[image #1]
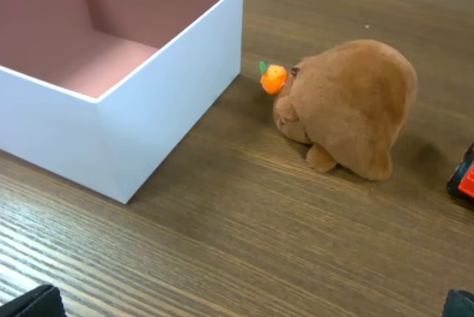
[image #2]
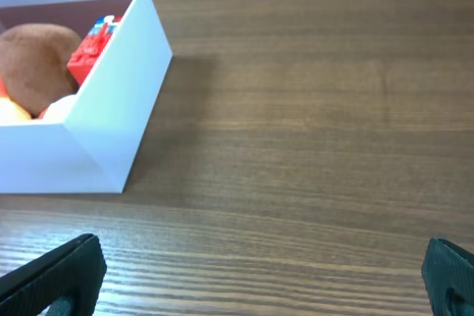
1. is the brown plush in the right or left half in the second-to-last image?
Right
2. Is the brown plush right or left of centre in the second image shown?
Left
